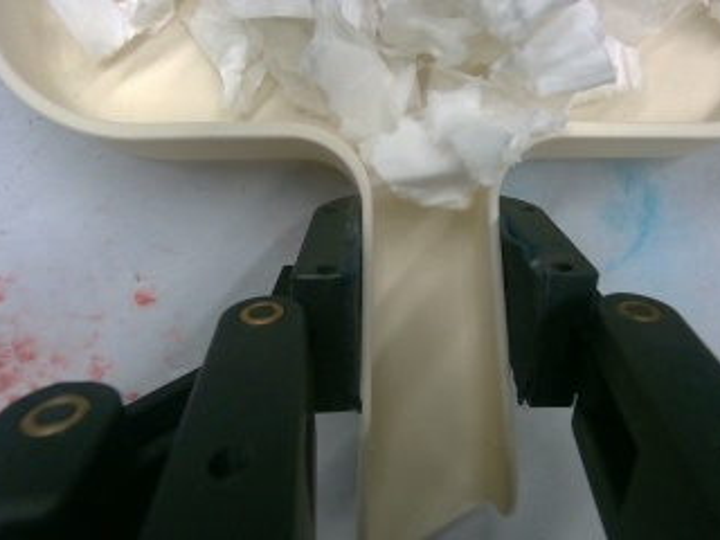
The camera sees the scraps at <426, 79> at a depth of 3.3 inches.
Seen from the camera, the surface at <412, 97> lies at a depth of 3.3 inches.
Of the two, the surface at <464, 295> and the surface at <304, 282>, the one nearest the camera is the surface at <304, 282>.
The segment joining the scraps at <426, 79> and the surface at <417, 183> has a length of 0.7 inches.
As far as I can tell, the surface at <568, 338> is 2.8 inches from the camera.
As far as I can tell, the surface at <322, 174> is 4.3 inches from the camera.
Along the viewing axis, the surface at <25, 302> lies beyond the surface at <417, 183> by 1.1 inches.
